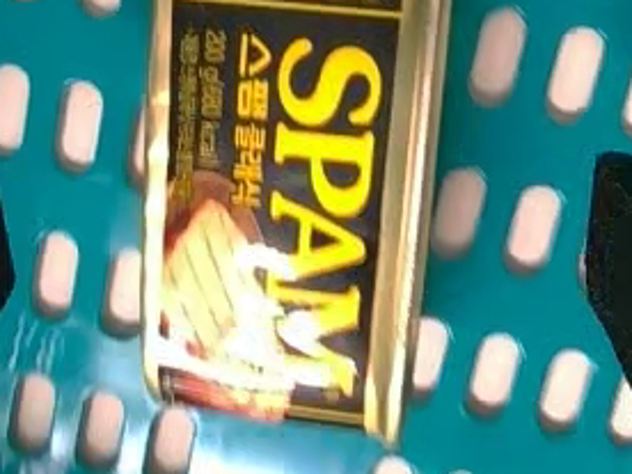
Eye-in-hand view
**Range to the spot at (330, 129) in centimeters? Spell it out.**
Sixteen centimetres

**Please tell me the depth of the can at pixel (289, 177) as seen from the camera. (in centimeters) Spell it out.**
Sixteen centimetres

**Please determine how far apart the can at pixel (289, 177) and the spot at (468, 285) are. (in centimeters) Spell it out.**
Seven centimetres

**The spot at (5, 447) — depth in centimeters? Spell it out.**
Twenty-four centimetres

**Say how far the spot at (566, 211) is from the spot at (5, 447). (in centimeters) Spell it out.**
Sixteen centimetres

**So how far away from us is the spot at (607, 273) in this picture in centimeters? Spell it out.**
Twelve centimetres

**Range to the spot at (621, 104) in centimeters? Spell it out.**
Twenty centimetres

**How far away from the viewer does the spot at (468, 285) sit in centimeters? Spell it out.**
Twenty-two centimetres

